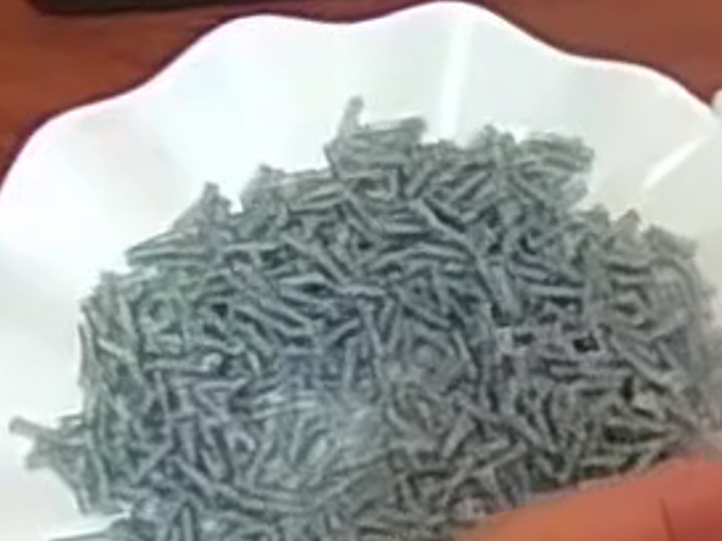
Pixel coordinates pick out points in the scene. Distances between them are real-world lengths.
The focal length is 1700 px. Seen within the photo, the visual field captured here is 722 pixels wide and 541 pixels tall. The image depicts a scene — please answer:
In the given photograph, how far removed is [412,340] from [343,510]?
39mm

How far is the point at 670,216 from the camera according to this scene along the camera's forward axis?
36.8 cm

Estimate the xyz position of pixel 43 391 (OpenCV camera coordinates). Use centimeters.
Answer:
(-6.5, 2.5, 36.1)

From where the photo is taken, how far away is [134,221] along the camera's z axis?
378 mm

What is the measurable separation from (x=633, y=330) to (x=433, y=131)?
0.221 feet

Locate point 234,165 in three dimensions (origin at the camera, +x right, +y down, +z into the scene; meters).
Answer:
(-0.028, -0.023, 0.383)

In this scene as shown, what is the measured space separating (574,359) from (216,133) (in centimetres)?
9.6

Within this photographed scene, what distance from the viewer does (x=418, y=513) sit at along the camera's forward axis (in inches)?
13.55

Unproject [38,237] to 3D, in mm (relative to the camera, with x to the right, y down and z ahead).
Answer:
(-68, -7, 372)

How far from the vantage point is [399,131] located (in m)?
0.38

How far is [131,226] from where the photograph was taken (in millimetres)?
377

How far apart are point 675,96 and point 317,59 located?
82 mm

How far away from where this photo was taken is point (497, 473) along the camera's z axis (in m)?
0.35

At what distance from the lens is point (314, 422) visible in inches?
14.09

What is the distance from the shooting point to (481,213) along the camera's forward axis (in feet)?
1.20

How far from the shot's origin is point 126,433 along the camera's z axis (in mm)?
353
